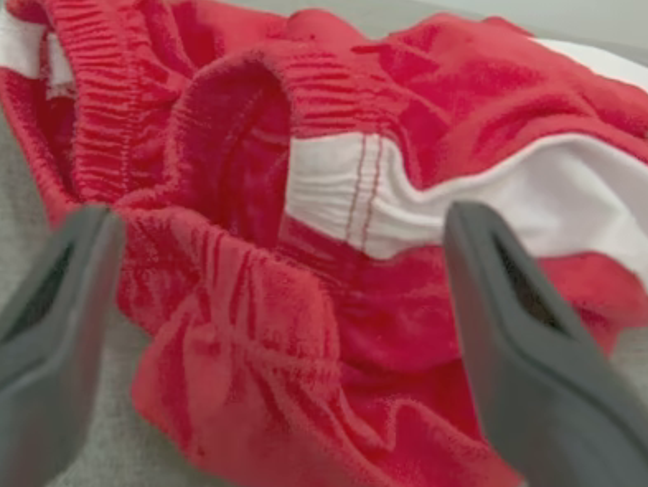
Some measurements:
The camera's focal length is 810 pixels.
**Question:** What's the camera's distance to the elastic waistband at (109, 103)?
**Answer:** The camera is 18.3 centimeters from the elastic waistband at (109, 103).

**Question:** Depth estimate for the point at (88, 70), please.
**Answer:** Maybe 18.4 centimeters.

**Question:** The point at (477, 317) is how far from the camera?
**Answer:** The point at (477, 317) sits about 9.1 centimeters away.

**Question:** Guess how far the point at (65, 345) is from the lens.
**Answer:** About 8.1 centimeters.

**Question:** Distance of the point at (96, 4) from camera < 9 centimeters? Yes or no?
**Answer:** No

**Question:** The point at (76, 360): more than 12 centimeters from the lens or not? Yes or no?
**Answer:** No

